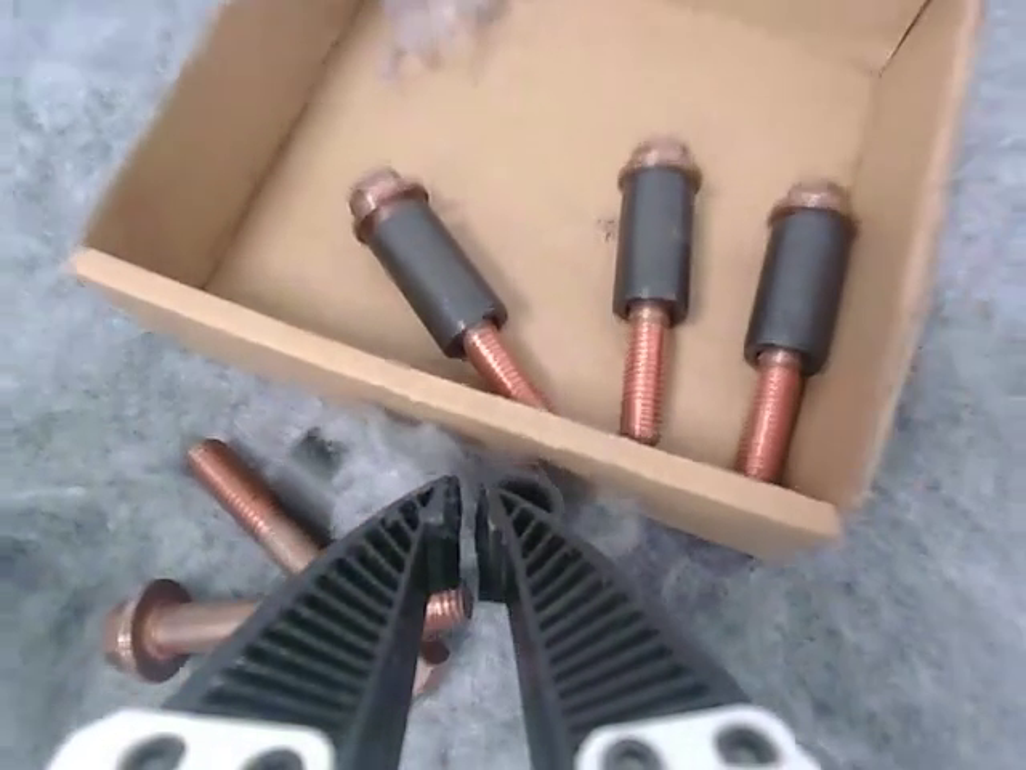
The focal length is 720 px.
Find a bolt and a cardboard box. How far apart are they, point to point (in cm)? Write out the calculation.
Bolt: pixel (396, 223), depth ≈ 17.4 cm
Cardboard box: pixel (218, 236), depth ≈ 19.0 cm
Offset in the image plane ≈ 4.9 cm
Depth offset = 19.0 - 17.4 = 1.6 cm
Total distance = √(offset in the image plane² + depth offset²) = √(4.9² + 1.6²) = 5.2 cm
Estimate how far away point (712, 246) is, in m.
0.191
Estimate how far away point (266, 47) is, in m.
0.184
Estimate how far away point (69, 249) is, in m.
0.204
